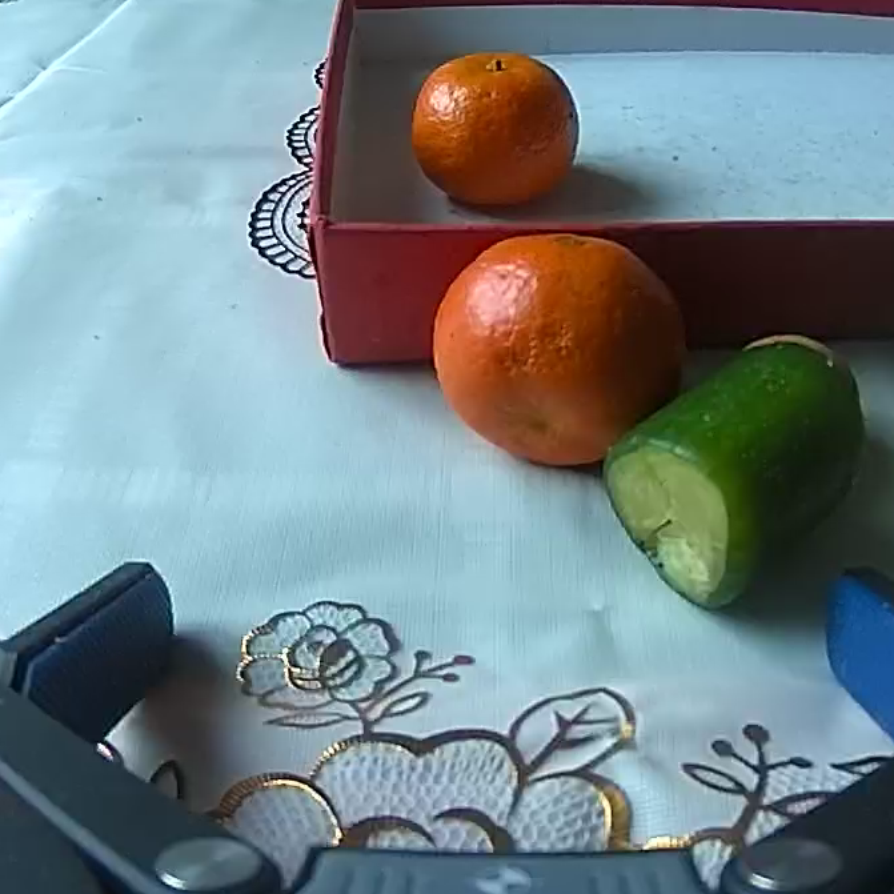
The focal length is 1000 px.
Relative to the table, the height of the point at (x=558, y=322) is 3 cm.
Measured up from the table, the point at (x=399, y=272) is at 2 cm.
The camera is 13 cm above the table.
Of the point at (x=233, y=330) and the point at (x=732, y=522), the point at (x=732, y=522) is higher.
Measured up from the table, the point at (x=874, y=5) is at 2 cm.
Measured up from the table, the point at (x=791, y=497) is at 2 cm.
